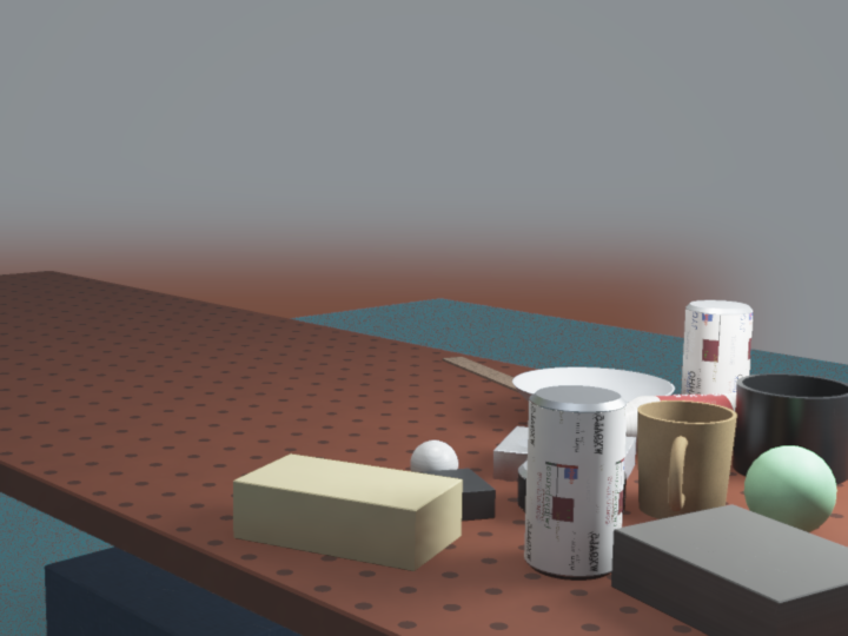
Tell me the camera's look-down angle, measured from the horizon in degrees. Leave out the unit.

9

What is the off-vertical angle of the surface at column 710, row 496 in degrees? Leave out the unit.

4

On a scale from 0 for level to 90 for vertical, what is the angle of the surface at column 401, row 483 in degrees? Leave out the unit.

0

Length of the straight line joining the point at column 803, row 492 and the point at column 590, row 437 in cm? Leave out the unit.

19.2

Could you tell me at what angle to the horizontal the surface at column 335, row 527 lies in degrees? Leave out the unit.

90

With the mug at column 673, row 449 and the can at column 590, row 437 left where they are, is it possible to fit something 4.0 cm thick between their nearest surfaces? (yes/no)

Yes

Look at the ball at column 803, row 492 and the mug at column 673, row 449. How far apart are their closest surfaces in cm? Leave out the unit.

1.9

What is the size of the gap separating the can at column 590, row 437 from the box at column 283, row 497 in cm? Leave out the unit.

5.9

